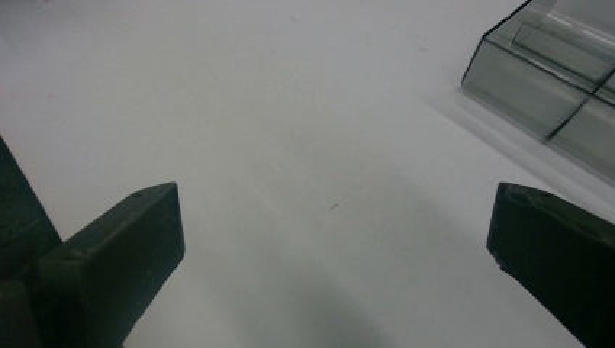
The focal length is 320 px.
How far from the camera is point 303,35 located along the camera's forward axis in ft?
0.829

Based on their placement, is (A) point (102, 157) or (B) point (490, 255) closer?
(B) point (490, 255)

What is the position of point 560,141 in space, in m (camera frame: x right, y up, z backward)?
(0.152, 0.019, -0.188)

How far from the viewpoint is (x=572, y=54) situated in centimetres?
22.9

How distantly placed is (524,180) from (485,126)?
41 millimetres

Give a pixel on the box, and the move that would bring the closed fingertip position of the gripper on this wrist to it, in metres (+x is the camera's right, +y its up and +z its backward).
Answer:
[541, 80], offset (0.118, 0.057, -0.057)

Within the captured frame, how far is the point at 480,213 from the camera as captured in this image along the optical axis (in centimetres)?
17.1

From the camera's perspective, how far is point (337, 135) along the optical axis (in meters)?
0.201

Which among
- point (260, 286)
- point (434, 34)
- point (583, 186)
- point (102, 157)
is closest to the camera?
point (260, 286)

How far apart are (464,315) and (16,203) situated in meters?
0.288

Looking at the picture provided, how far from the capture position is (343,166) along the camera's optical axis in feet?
0.621

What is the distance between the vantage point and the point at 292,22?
26.2 centimetres

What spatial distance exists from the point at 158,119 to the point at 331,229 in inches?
5.49

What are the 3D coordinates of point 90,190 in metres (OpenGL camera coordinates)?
(-0.129, -0.010, -0.187)

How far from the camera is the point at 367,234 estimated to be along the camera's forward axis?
0.168 metres

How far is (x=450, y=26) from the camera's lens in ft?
0.825

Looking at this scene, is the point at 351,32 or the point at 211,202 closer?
the point at 211,202

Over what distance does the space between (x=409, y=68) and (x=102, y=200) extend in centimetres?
22.0
